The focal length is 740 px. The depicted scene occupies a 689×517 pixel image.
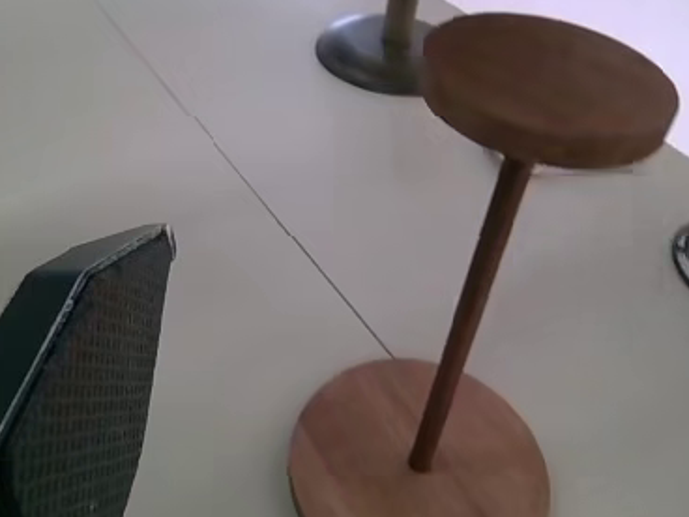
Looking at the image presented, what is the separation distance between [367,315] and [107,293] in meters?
0.405

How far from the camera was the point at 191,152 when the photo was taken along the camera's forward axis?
22.90 inches

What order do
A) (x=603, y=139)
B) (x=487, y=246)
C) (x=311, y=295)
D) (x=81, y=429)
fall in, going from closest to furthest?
(x=81, y=429)
(x=603, y=139)
(x=487, y=246)
(x=311, y=295)

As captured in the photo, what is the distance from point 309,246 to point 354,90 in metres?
0.223

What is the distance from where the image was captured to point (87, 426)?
72mm

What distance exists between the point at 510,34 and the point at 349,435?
234 mm

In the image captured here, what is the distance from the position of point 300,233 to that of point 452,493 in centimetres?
21.4

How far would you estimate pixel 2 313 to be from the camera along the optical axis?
0.071 meters

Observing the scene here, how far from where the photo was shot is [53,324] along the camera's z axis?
0.068 meters

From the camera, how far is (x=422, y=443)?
1.243 ft

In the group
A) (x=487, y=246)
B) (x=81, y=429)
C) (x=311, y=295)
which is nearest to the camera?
(x=81, y=429)

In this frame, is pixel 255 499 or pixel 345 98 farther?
pixel 345 98

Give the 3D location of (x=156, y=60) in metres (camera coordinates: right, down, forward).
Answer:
(-0.177, -0.186, 0.681)

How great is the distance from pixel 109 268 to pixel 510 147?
0.544ft

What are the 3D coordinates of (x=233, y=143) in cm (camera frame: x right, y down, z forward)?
(-9.0, -9.4, 59.7)

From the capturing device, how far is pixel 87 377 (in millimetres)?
72

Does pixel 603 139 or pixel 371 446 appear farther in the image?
pixel 371 446

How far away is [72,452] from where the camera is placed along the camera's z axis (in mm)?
69

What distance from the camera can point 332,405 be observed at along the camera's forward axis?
1.364ft

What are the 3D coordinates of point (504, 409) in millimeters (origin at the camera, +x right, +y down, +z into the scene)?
(91, 85, 430)

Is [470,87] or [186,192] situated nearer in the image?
[470,87]

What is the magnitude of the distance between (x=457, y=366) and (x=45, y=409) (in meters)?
0.289

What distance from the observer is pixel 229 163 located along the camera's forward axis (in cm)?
57.7
